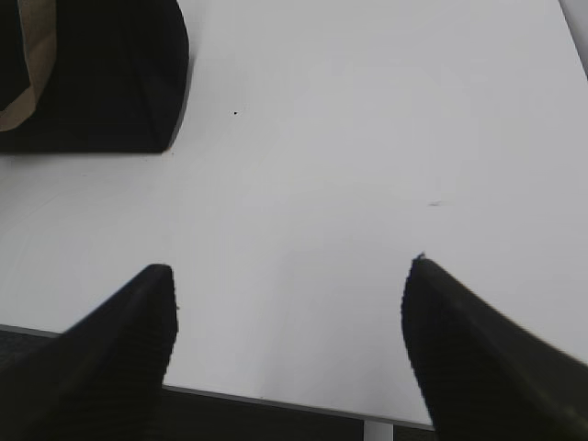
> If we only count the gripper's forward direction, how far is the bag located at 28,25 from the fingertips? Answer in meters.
Looking down the gripper's axis, the fingertips are behind the bag located at 28,25 by 0.250 meters.
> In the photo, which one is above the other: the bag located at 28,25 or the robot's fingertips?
The bag located at 28,25 appears above the robot's fingertips in the photo.
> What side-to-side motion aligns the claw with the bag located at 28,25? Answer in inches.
In the left-right direction, the bag located at 28,25 is displaced from the claw by 7.1 inches left.
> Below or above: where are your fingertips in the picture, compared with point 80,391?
In the picture, the fingertips are above point 80,391.
